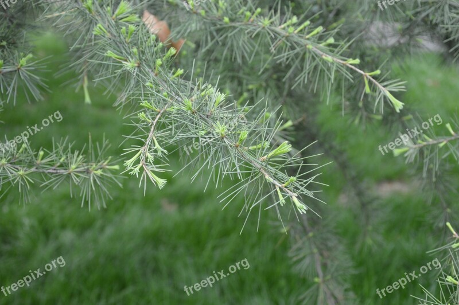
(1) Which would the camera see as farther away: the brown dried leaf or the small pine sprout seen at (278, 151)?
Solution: The brown dried leaf.
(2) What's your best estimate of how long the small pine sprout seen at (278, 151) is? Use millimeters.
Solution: 18 mm.
